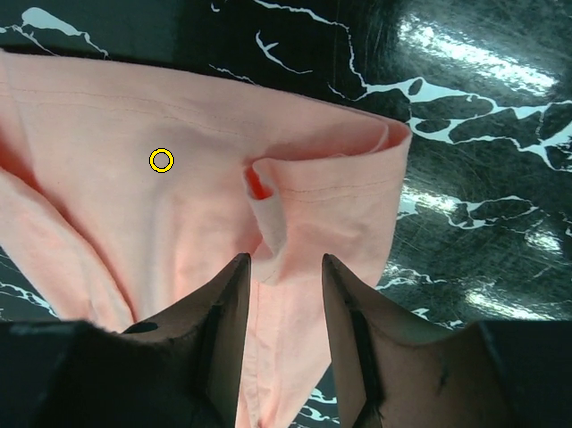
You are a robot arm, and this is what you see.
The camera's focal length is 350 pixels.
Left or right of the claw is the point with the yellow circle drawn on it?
left

